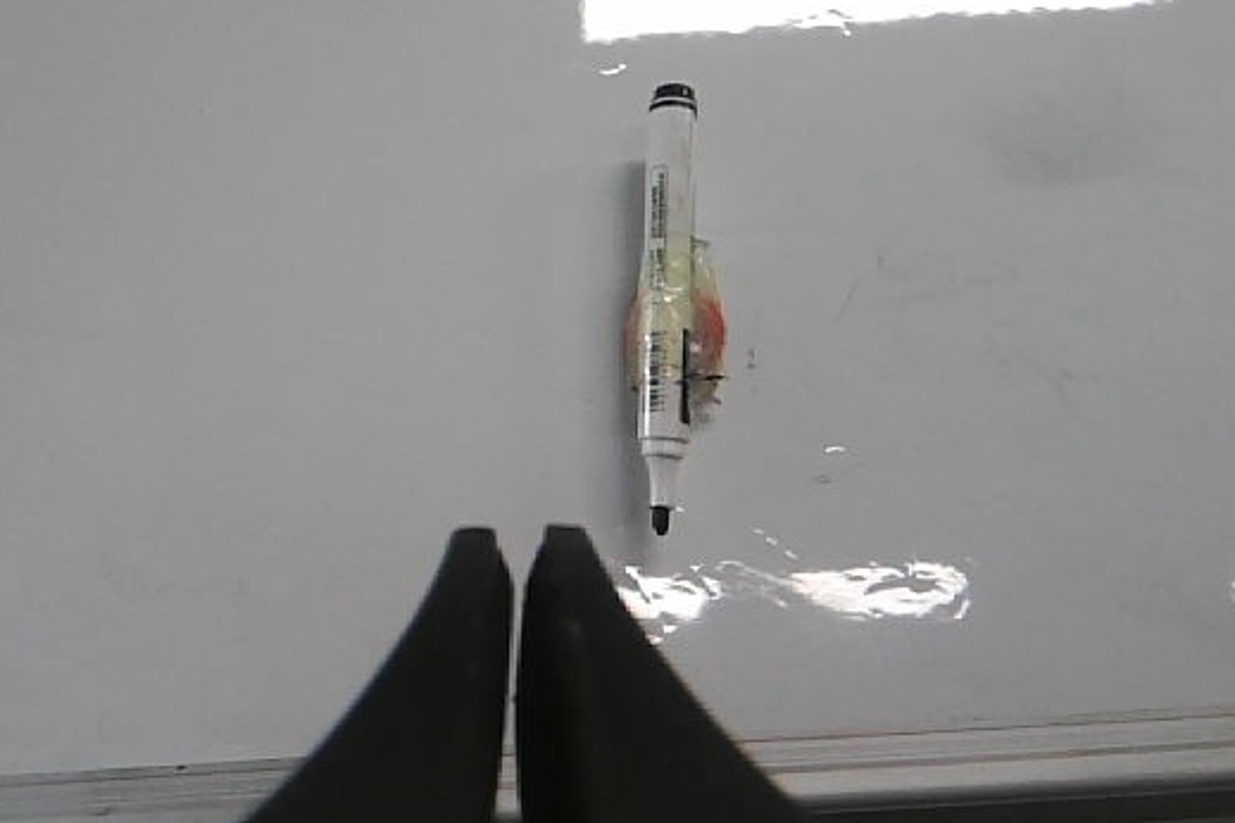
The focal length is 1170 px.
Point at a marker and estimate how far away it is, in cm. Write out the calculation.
Position in the image: (667, 296)
Edges: (658, 531), (673, 84)
Apparent size = √((673 - 658)² + (531 - 84)²) = 447 px
Real size ≈ 13.4 cm
Distance = focal length × real size / apparent size = 1170 × 13.4 / 447 = 35.1 cm
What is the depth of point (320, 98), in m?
0.387
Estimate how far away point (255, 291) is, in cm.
36.3
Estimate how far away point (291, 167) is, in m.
0.378
